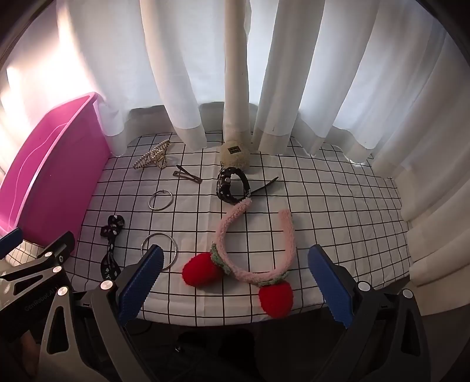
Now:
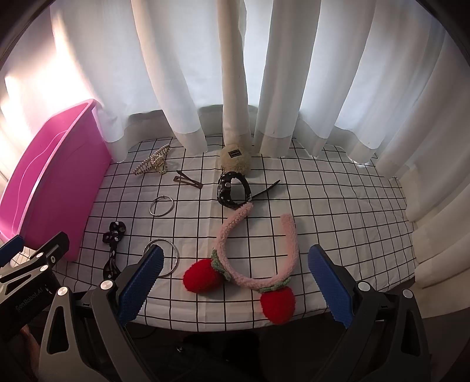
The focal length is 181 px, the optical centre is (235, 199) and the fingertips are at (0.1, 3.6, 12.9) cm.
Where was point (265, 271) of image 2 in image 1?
[263, 266]
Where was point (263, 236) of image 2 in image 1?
[261, 231]
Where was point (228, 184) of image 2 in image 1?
[228, 180]
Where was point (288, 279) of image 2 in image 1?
[286, 273]
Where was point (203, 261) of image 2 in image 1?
[202, 255]
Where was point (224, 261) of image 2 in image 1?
[223, 255]
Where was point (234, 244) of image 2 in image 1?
[233, 238]
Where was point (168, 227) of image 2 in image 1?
[167, 221]
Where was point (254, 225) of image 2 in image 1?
[253, 220]
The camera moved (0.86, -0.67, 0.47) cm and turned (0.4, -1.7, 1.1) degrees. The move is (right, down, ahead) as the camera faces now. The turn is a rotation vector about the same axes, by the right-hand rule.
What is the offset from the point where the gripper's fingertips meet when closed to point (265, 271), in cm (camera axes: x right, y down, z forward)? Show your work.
Same point in image 1: (263, 266)
Lens distortion: small
Without the rotation = (263, 266) rotated by (-0.4, 1.7, -1.1) degrees = (270, 267)
Shift in x = 270 - 265 = 5 px, too small to triangulate
Depth ≈ 29.9 cm
Right of the camera ≈ 5.3 cm
Down from the camera ≈ 12.6 cm
Offset = (right, down, depth) - fingertips = (5.3, 12.6, 29.9) - (0.1, 3.6, 12.9) = (5.2, 9.0, 17.0) cm
Between the fingers? no
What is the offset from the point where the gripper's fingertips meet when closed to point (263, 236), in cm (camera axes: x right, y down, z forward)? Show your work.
Same point in image 1: (261, 231)
Lens distortion: small
Without the rotation = (261, 231) rotated by (-0.4, 1.7, -1.1) degrees = (267, 232)
Shift in x = 267 - 263 = 4 px, too small to triangulate
Depth ≈ 33.1 cm
Right of the camera = (x - centre x) × depth / focal length = (263 - 235) × 33.1 / 181 = 5.1 cm
Down from the camera = (y - centre y) × depth / focal length = (236 - 199) × 33.1 / 181 = 6.8 cm
Offset = (right, down, depth) - fingertips = (5.1, 6.8, 33.1) - (0.1, 3.6, 12.9) = (5.0, 3.2, 20.2) cm
Between the fingers? no
